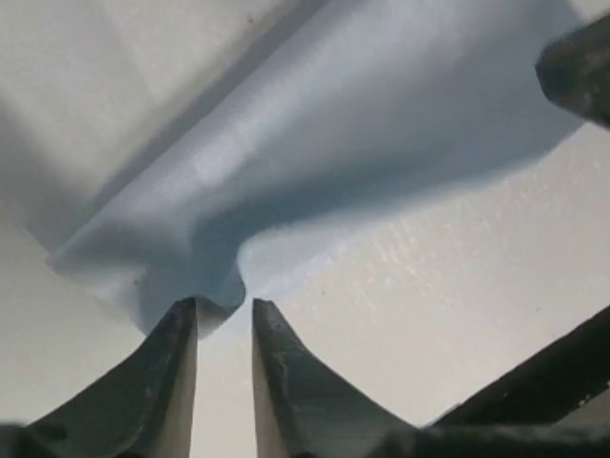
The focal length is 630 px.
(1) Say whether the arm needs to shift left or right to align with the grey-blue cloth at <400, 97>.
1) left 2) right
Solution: 2
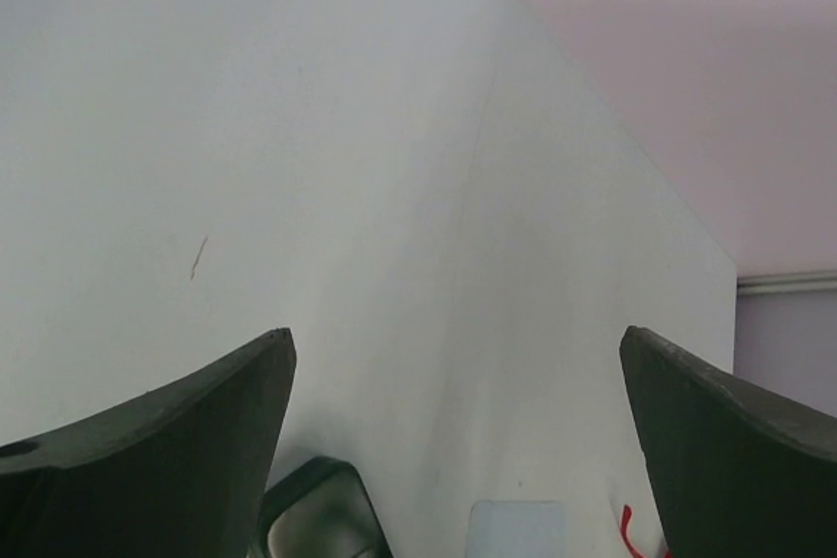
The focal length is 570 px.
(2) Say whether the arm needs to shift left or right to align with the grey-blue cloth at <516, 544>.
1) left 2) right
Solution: 2
